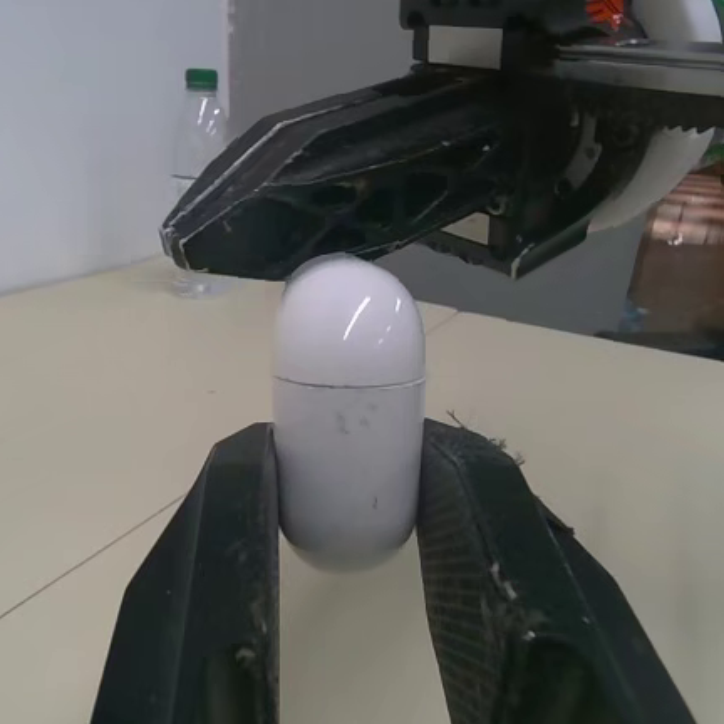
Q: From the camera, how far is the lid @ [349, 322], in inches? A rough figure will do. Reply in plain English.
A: I'd estimate 3 inches.
